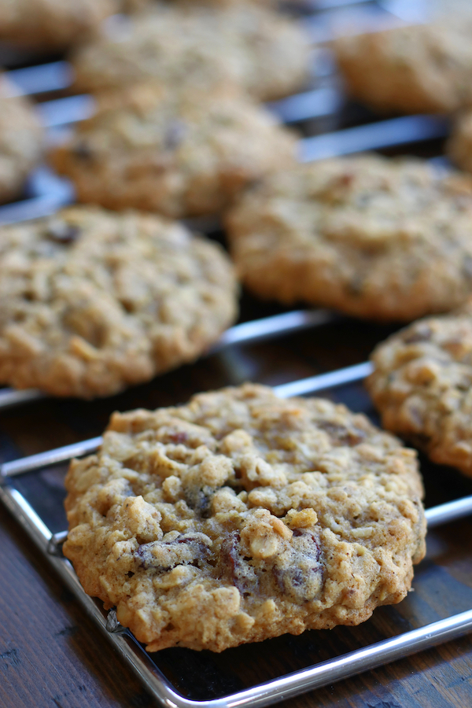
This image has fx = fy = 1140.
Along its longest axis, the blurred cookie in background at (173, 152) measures 7.2 cm.
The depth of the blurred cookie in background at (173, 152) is 33.6 cm.
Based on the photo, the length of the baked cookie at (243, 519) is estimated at 7.2 cm.
